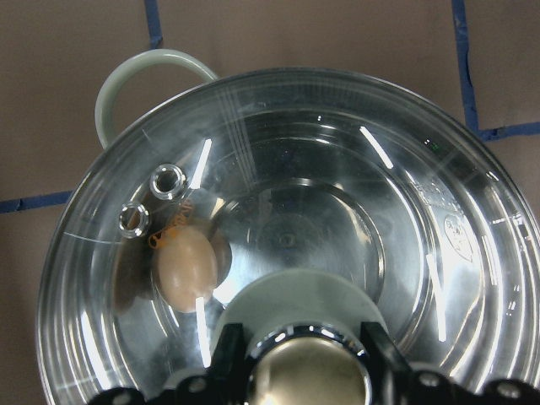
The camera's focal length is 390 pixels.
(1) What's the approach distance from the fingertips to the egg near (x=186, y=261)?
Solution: 9.3 cm.
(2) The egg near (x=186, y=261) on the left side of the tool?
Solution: Yes.
